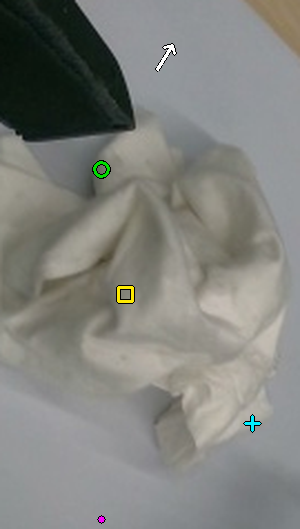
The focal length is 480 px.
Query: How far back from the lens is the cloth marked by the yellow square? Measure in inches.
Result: 8.5
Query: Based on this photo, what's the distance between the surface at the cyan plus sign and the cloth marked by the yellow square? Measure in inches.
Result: 7.2
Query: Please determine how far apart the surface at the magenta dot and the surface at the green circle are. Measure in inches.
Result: 8.8
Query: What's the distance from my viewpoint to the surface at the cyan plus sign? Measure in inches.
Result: 13.4
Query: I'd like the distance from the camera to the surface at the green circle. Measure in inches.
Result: 11.7
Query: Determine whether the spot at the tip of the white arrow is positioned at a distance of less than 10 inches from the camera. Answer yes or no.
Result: No.
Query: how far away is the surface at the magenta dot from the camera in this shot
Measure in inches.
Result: 11.8
